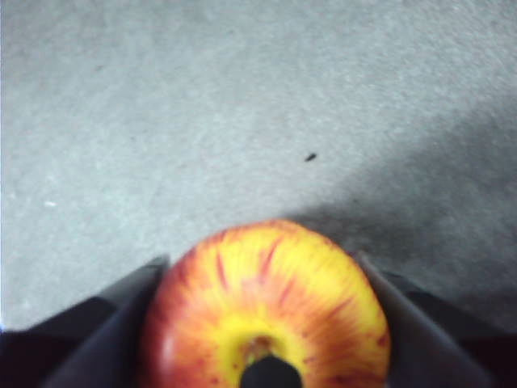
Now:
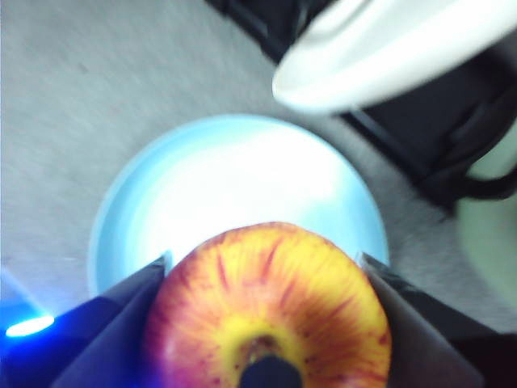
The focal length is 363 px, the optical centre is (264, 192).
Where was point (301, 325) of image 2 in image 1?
moved
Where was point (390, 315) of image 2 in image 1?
on the gripper
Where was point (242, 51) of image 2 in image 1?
out of view
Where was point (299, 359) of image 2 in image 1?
moved
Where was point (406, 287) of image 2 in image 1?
on the gripper
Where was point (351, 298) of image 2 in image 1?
moved
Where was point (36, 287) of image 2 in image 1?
out of view
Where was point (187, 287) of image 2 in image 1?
moved
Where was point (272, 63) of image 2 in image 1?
out of view
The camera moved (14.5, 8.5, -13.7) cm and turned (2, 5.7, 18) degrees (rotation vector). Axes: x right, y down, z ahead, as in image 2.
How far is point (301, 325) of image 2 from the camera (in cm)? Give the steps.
Same point in image 1: it moved, so can't triangulate
Depth ~ 8.6 cm
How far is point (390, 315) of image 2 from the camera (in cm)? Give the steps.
Same point in image 1: it moves with the camera, so can't triangulate
Depth ~ 10.3 cm
